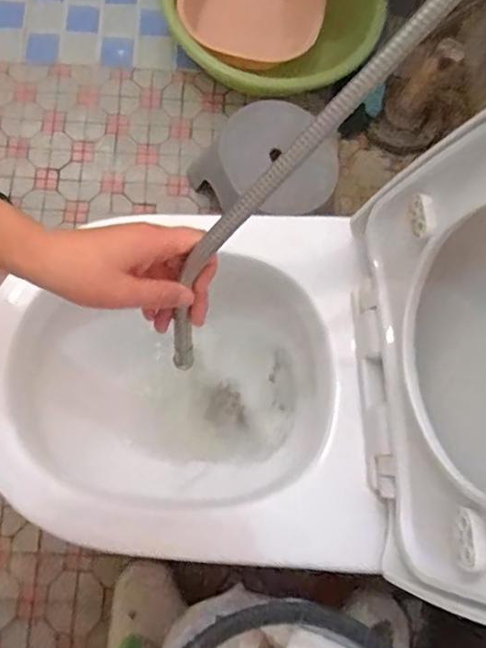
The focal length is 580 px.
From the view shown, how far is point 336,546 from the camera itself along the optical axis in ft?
1.916

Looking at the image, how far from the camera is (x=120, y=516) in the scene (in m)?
0.569

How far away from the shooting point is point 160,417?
0.748 m

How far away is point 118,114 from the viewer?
3.535 ft

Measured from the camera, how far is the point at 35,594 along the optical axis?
2.954ft

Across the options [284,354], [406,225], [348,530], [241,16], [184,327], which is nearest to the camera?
[184,327]

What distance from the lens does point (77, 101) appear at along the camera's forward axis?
1.076 m

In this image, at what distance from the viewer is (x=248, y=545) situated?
0.563 metres

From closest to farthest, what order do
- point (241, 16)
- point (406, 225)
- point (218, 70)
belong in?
1. point (406, 225)
2. point (218, 70)
3. point (241, 16)

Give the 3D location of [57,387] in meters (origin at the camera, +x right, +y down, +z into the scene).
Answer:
(-0.224, 0.074, 0.701)

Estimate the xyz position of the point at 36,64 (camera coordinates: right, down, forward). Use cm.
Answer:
(-41.7, -52.4, 109.1)

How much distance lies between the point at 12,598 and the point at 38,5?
1.101m

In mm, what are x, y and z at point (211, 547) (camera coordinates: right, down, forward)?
(-31, 198, 564)

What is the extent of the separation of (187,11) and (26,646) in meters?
1.237

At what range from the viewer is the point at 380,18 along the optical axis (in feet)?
3.753

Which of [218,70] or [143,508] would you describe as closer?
[143,508]

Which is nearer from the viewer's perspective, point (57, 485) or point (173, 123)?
point (57, 485)

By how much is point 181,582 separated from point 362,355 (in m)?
0.429

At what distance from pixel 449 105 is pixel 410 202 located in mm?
698

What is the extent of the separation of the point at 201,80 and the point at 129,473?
0.792 metres

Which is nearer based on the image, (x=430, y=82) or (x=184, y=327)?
(x=184, y=327)

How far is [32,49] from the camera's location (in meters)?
1.102

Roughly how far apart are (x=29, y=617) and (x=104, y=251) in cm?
73.6
